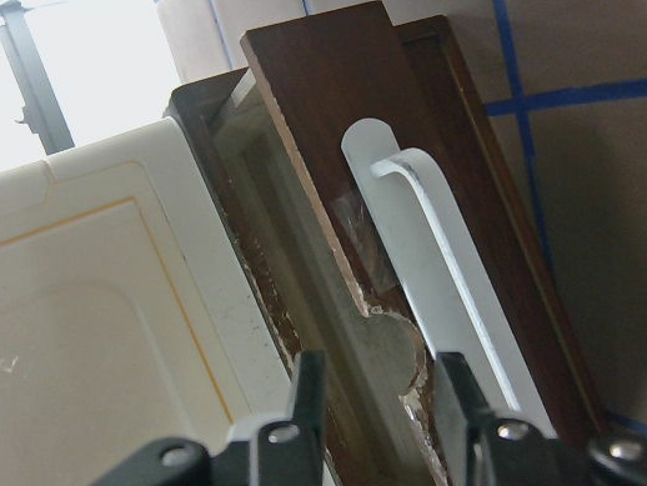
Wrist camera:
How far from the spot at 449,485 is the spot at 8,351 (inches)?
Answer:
Estimated: 8.7 in.
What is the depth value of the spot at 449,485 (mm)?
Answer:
I'd say 273 mm.
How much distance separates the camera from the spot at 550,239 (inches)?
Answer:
I'd say 16.0 in.
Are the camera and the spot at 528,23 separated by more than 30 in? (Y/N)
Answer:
N
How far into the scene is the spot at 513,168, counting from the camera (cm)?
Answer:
Roughly 40.7 cm from the viewpoint.
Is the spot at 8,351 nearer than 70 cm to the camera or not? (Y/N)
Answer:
Y
